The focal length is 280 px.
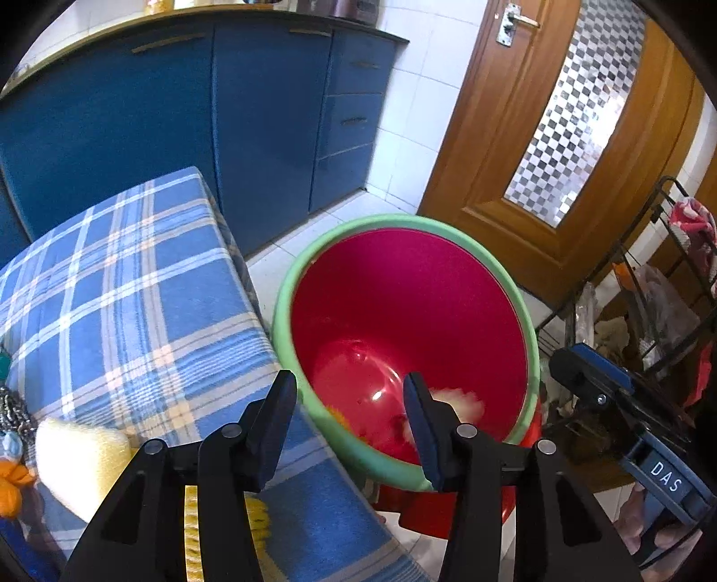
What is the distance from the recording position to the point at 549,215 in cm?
80.3

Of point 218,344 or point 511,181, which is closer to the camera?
point 218,344

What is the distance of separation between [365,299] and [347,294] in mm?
32

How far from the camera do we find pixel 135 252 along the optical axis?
175 millimetres

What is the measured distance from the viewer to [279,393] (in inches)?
3.84

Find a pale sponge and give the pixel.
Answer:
[75, 451]

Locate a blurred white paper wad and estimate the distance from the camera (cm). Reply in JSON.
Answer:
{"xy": [462, 399], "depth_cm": 32.3}

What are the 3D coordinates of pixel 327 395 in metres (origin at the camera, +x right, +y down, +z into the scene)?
(-0.035, 0.123, 0.367)

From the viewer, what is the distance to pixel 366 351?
1.428 ft

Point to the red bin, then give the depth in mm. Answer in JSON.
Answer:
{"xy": [402, 314], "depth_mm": 369}

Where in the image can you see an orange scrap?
(14,479)

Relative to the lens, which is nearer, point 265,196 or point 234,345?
point 234,345

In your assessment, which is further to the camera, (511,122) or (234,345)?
(511,122)

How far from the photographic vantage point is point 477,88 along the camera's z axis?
2.010 ft

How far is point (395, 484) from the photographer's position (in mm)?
133

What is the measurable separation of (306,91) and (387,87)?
1.552 ft

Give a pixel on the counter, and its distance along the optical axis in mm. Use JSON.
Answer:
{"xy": [135, 290], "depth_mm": 155}

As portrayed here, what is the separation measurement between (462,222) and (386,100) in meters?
0.608

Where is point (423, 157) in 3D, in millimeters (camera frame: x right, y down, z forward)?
(302, -629, 1026)

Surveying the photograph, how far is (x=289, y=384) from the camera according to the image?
10.8cm

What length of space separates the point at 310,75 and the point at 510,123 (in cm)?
64.2

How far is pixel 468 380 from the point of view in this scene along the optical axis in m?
0.324
